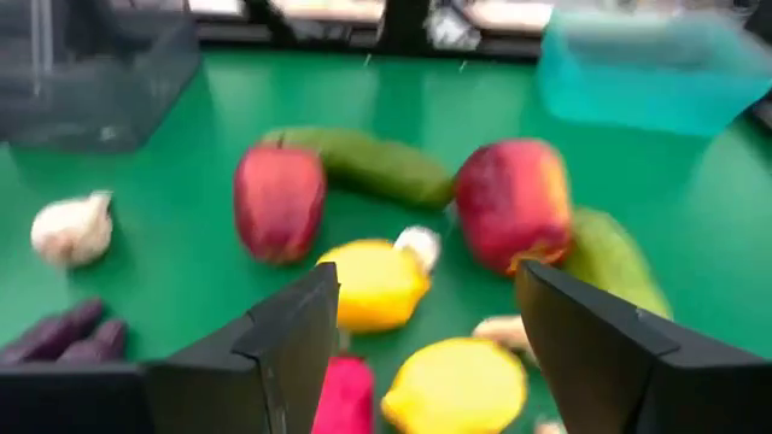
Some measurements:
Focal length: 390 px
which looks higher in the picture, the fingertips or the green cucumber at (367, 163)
The green cucumber at (367, 163)
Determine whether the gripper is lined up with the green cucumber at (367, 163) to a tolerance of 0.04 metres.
Yes
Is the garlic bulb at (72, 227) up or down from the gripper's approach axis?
Down
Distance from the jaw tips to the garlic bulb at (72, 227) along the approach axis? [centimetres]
12.9 centimetres
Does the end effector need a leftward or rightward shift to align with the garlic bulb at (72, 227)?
Left
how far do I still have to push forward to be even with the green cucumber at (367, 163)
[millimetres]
204 millimetres
